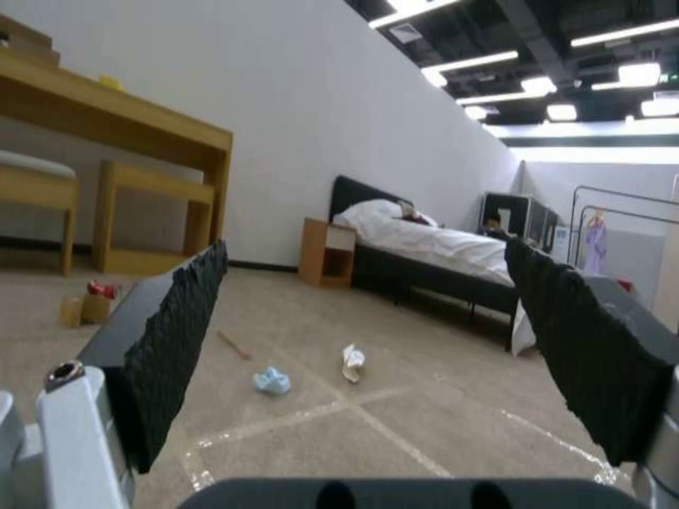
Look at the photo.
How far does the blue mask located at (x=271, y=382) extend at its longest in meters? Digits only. 0.12
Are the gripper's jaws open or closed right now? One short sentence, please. The gripper is open, with its two jaws spread wide apart.
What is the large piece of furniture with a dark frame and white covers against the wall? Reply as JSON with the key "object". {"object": "bed"}
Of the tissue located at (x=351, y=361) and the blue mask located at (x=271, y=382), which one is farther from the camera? tissue
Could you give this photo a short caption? Robot gripper facing a mock bedroom with litter on the floor
